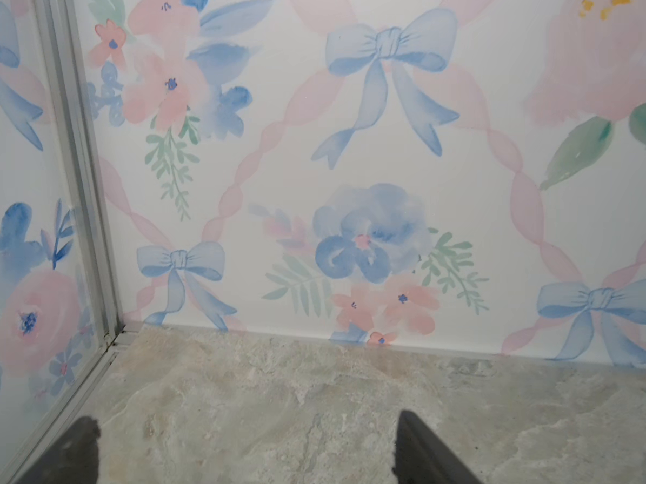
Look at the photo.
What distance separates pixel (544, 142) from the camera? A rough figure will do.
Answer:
Along the camera's viewing axis, pixel (544, 142) is 50 centimetres out.
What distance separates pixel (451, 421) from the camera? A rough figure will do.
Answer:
Along the camera's viewing axis, pixel (451, 421) is 45 centimetres out.
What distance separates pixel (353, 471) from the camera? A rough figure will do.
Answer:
Along the camera's viewing axis, pixel (353, 471) is 38 centimetres out.
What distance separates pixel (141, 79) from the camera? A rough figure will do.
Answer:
Along the camera's viewing axis, pixel (141, 79) is 43 centimetres out.
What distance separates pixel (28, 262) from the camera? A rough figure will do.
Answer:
Along the camera's viewing axis, pixel (28, 262) is 37 centimetres out.
